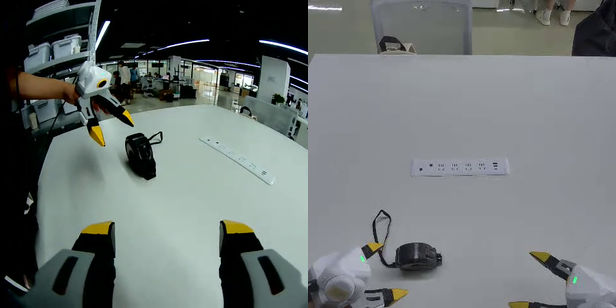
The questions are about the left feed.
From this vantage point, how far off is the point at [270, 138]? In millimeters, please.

Roughly 496 mm.

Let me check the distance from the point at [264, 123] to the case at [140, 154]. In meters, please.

The distance is about 0.938 m.

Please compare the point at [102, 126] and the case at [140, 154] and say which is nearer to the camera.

Pretty sure it's the case at [140, 154].

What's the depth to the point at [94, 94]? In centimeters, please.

It's 28.9 cm away.

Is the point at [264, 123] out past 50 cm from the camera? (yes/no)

Yes

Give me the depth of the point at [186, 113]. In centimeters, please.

Maybe 74.1 cm.

